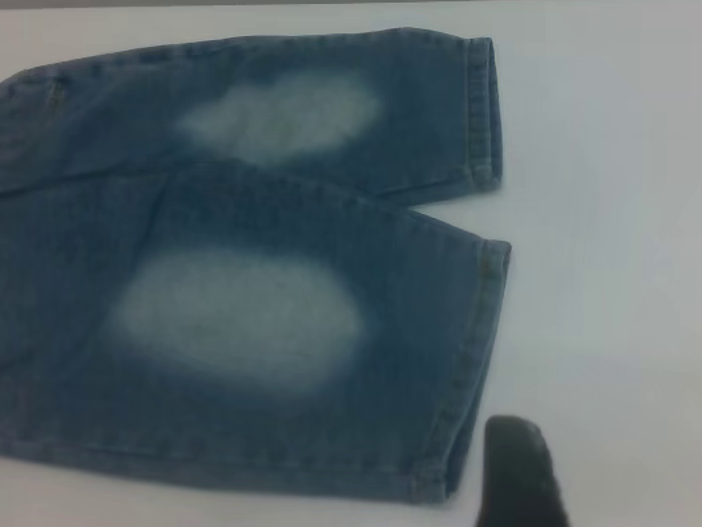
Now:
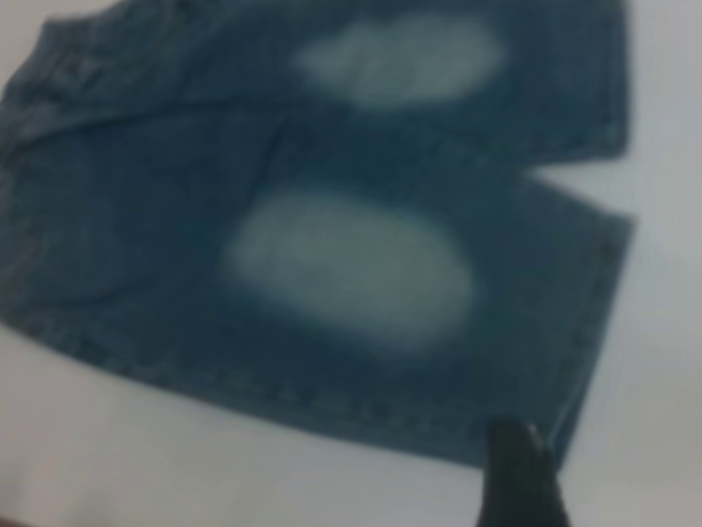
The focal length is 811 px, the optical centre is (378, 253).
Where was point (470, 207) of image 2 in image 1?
[355, 248]
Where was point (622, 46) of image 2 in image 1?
[489, 87]
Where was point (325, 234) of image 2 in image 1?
[213, 287]
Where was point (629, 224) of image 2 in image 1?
[506, 249]
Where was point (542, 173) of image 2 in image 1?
[423, 210]
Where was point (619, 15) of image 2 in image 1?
[487, 59]
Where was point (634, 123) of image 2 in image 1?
[505, 156]
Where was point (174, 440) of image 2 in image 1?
[61, 511]
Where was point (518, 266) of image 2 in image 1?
[404, 299]
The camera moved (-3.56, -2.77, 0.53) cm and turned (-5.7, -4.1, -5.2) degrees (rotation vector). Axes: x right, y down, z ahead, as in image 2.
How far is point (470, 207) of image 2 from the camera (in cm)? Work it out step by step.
Same point in image 1: (355, 248)
Lens distortion: small
Without the rotation = (355, 248) rotated by (5.7, 4.1, 5.2) degrees = (417, 168)
Disparity in x = 417 - 470 = -53 px
Pixels from centre = 417 - 378 = 39 px
Depth = (focal length · move right - pixels from centre · move ahead) / disparity = (811 · (-3.56) - 39 · 0.53) / (-53) = (-2887.16 - 20.67) / (-53) = -2907.83 / (-53) = 54.9 cm
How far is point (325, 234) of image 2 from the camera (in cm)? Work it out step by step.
Same point in image 1: (213, 287)
Lens distortion: small
Without the rotation = (213, 287) rotated by (5.7, 4.1, 5.2) degrees = (274, 194)
Disparity in x = 274 - 325 = -51 px
Pixels from centre = 274 - 378 = -104 px
Depth = (focal length · move right - pixels from centre · move ahead) / disparity = (811 · (-3.56) - (-104) · 0.53) / (-51) = (-2887.16 - (-55.12)) / (-51) = -2832.04 / (-51) = 55.5 cm
